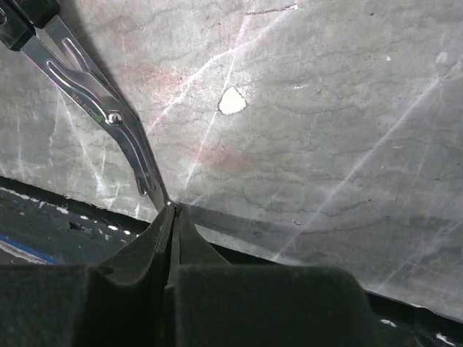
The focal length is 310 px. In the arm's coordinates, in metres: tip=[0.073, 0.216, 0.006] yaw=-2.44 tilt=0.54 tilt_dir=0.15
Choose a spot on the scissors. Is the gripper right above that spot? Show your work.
Scissors: pixel (12, 17)
Where the gripper would land: (178, 207)
Offset right in the picture: about -0.066 m
Offset up in the picture: about 0.082 m
Picture right, in the arm's axes = (cos(yaw), sin(yaw)) = (cos(-2.44), sin(-2.44)) = (-0.764, -0.645)
Picture up, in the arm's axes = (-sin(yaw), cos(yaw)) = (0.645, -0.764)
Move = offset right * picture right + offset up * picture up = -0.066 * (-0.764, -0.645) + 0.082 * (0.645, -0.764) = (0.103, -0.020) m
New position = tip + move = (0.073, 0.216) + (0.103, -0.020) = (0.176, 0.196) m
Distance to move = sqrt(0.103^2 + (-0.020)^2) = 0.105 m
Lined up (within 0.02 m)? 0.105 >= 0.02, so no
